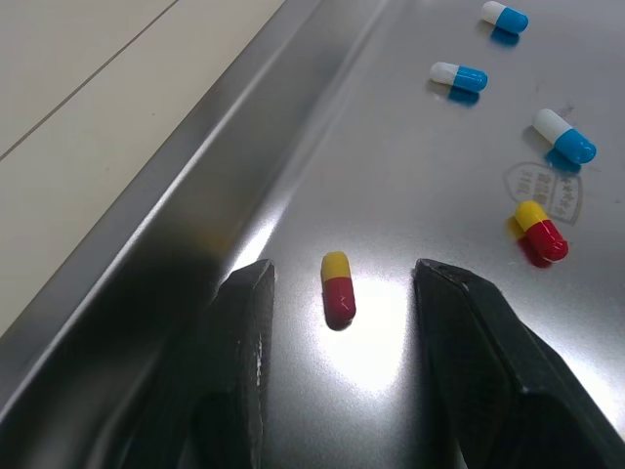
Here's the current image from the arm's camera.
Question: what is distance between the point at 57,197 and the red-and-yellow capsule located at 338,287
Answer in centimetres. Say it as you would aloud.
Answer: Nine centimetres

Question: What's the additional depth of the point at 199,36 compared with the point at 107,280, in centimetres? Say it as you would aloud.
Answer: Eight centimetres

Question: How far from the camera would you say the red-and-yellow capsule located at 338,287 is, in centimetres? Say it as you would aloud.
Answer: Ten centimetres

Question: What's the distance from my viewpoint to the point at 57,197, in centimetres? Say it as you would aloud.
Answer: Eleven centimetres

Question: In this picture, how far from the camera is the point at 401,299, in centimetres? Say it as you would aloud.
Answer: Ten centimetres

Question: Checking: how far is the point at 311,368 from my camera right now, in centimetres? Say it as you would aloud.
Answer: Nine centimetres

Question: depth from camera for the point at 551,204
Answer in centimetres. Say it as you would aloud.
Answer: Twelve centimetres

